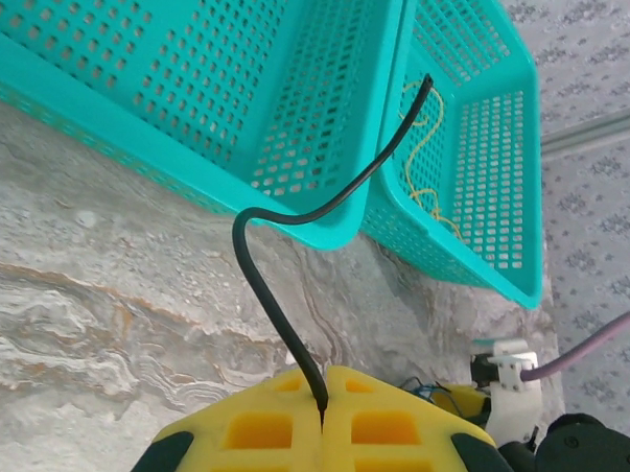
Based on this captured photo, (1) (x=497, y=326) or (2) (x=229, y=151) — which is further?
(1) (x=497, y=326)

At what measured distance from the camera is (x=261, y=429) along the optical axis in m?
0.072

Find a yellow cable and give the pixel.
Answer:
[420,192]

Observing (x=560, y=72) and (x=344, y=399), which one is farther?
(x=560, y=72)

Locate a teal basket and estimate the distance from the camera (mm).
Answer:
[185,79], 295 mm

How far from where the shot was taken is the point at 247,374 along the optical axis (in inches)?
11.47

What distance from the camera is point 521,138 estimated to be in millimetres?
495

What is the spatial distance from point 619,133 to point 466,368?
0.588 m

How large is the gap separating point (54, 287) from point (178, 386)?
9.4 cm

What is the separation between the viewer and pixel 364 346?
1.235 ft

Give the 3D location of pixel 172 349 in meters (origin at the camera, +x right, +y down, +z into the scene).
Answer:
(-0.090, 0.072, 0.259)

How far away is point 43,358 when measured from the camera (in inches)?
8.36

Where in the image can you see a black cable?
(271,301)

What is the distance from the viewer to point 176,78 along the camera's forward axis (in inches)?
11.42

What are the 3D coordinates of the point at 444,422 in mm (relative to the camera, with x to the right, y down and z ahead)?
(21, 30, 66)

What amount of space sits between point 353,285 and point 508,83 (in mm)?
367

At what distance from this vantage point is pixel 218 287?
0.288 metres

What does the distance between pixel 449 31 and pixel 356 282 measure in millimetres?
347

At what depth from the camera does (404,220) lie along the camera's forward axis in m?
0.316

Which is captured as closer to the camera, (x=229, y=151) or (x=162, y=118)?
(x=162, y=118)
